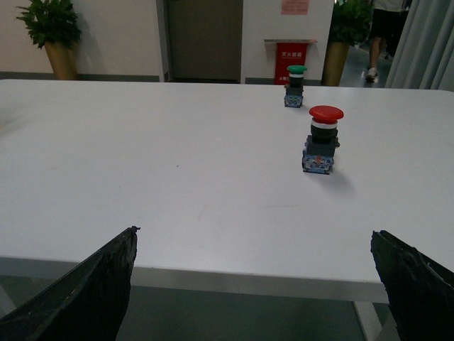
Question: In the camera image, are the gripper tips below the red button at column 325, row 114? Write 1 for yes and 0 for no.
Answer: 1.

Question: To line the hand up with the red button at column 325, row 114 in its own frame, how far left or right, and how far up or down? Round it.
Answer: You'd move 0.10 m right and 0.03 m down.

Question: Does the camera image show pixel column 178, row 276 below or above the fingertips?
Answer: Pixel column 178, row 276 appears below the fingertips in the camera image.

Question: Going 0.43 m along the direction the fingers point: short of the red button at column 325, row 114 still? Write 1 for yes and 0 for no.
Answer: 0

